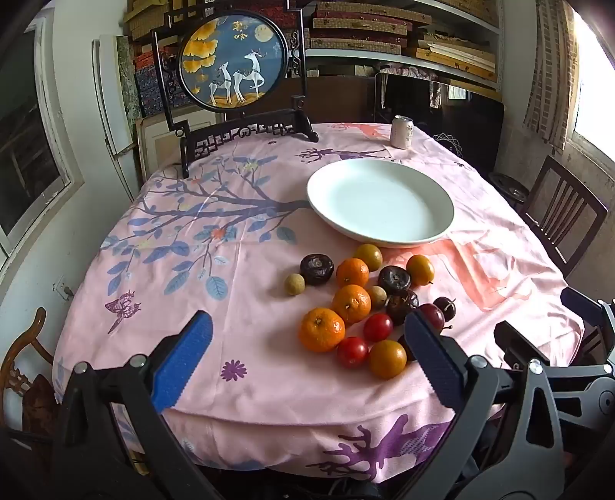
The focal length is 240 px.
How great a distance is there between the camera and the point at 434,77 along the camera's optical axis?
1105 mm

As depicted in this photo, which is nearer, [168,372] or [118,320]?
[168,372]

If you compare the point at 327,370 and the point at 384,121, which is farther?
the point at 384,121

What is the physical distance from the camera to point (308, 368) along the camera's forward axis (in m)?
0.208

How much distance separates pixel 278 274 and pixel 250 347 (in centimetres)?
10.3

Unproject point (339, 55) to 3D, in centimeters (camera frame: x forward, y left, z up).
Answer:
(100.9, -18.3, 106.1)

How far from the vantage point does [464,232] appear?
0.341m

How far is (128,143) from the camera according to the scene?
1.113 metres

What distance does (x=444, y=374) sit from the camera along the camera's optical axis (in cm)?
6.7

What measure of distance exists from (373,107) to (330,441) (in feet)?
4.678

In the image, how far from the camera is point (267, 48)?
0.469m

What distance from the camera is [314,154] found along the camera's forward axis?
55.7 cm

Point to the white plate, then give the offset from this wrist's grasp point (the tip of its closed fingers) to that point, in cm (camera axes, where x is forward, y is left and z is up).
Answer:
[380,202], offset (26.6, -12.8, 10.7)

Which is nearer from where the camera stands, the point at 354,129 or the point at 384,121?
the point at 354,129

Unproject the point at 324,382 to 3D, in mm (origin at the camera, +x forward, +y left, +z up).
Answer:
(195, -17, -131)

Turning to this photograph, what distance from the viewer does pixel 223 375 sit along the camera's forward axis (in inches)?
7.82

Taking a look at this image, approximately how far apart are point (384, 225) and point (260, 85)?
0.510 meters

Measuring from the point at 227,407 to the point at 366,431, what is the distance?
123 millimetres
